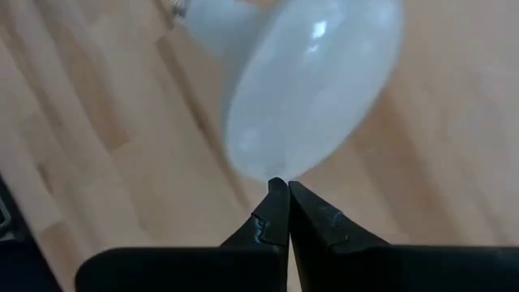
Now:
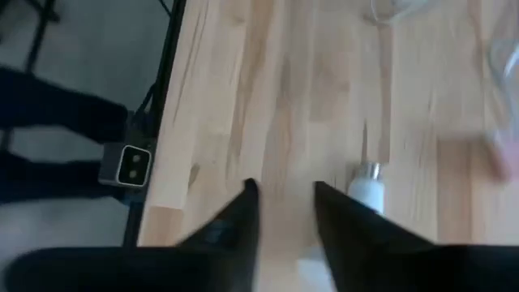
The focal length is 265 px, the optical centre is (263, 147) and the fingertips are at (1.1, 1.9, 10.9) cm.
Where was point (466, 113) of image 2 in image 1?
out of view
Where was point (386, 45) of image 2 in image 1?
out of view
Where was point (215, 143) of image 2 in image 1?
[34, 126]
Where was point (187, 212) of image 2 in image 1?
[67, 217]
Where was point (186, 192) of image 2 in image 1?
[52, 200]
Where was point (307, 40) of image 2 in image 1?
out of view
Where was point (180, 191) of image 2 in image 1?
[47, 201]
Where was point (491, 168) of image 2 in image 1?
out of view
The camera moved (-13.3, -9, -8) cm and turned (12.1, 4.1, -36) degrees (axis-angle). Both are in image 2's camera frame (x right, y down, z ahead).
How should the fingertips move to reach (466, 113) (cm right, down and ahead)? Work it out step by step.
Same point in image 1: out of view, so can't triangulate
Depth by eye ≈ 26.5 cm
Right of the camera ≈ 20.6 cm
Down from the camera ≈ -3.5 cm
From the fingertips = (right, down, depth) − fingertips = (20.6, -3.5, 26.5) − (1.1, 1.9, 10.9) = (19.5, -5.4, 15.6) cm
Between the fingers? no
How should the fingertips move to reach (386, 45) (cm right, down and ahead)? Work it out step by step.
Same point in image 1: out of view, so can't triangulate
Depth by eye ≈ 29.7 cm
Right of the camera = (x − centre x) × depth / focal length = (386 − 263) × 29.7 / 265 = 13.8 cm
Down from the camera = (y − centre y) × depth / focal length = (45 − 147) × 29.7 / 265 = -11.4 cm
From the fingertips = (right, down, depth) − fingertips = (13.8, -11.4, 29.7) − (1.1, 1.9, 10.9) = (12.7, -13.3, 18.8) cm
Between the fingers? no
